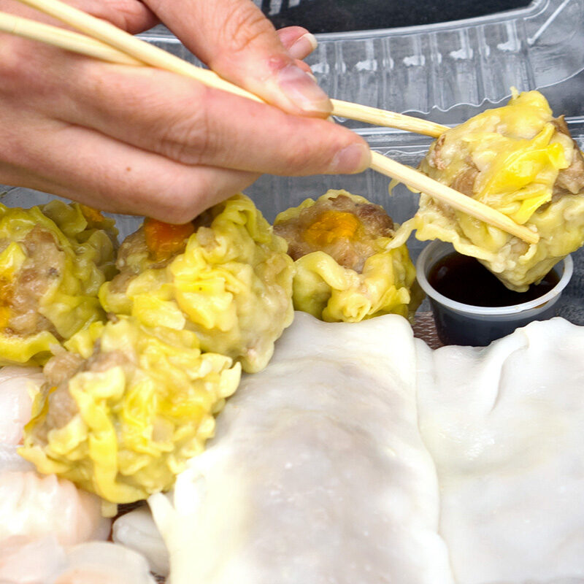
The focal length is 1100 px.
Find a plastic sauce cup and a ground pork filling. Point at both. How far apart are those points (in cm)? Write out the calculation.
Plastic sauce cup: pixel (480, 316), depth ≈ 31.8 cm
Ground pork filling: pixel (338, 230), depth ≈ 31.6 cm
Offset across the image ≈ 4.8 cm
Depth offset = 31.8 − 31.6 = 0.2 cm
Straight-line distance = √(offset across the image² + depth offset²) = √(4.8² + 0.2²) = 4.8 cm
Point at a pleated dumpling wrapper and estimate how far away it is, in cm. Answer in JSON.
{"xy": [126, 409], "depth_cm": 25.9}
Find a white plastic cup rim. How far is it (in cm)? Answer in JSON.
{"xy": [481, 309], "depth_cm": 31.5}
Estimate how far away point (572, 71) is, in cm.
40.4
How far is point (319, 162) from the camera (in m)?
0.258
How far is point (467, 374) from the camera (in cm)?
29.8
